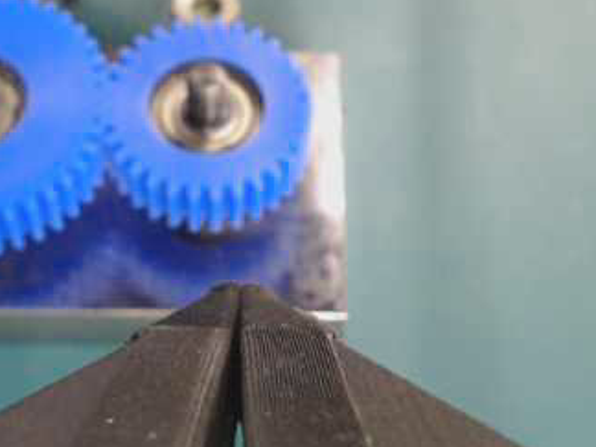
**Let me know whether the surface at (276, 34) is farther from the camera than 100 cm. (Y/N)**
N

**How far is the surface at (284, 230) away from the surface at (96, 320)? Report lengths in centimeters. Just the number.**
6.6

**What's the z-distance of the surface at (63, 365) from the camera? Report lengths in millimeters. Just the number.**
373

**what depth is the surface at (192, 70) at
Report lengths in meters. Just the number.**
0.334

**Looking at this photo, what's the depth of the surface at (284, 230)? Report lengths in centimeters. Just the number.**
37.8

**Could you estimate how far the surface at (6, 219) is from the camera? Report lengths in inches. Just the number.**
12.8

